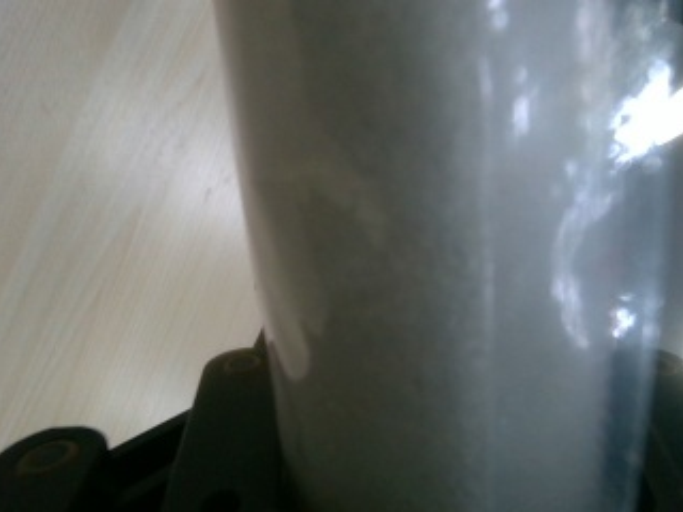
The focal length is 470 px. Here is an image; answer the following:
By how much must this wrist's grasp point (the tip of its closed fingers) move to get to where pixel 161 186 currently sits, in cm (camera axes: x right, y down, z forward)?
(-12.3, -4.8, 17.2)

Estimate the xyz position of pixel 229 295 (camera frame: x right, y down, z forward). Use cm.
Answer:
(-10.7, 3.8, 45.9)

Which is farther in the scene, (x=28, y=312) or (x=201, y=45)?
(x=201, y=45)

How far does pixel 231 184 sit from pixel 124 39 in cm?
16.2

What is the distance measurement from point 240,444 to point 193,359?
1.292 ft

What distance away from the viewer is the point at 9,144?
7.15 inches

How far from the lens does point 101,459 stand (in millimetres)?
63

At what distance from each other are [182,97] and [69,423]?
204 mm

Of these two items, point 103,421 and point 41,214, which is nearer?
point 41,214

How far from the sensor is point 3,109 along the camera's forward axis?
17.5 cm

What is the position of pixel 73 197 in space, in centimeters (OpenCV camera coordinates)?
(-12.2, -2.7, 22.1)

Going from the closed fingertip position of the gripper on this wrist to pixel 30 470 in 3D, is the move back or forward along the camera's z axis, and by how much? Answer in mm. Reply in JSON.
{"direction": "back", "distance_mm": 52}

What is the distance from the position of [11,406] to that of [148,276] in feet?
0.326

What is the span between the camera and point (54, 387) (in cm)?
26.1

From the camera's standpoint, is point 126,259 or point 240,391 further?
point 126,259

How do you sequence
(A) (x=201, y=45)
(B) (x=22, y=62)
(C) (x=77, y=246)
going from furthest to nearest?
(A) (x=201, y=45) → (C) (x=77, y=246) → (B) (x=22, y=62)

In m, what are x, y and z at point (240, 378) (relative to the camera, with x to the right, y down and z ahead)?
(-0.016, 0.020, 0.076)

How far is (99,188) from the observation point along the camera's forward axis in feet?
0.772

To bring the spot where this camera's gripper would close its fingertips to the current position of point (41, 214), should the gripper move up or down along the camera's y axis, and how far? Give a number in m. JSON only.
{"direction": "up", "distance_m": 0.024}

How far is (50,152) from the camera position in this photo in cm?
20.0

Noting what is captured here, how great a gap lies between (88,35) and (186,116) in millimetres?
86

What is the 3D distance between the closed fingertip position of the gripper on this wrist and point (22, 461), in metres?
0.079

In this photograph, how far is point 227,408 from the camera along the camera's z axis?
6.9 cm

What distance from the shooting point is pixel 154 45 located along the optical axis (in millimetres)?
233

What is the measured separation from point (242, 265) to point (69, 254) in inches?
9.05

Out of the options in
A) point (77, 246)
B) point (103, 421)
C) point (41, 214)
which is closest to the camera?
point (41, 214)

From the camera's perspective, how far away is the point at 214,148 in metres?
0.324
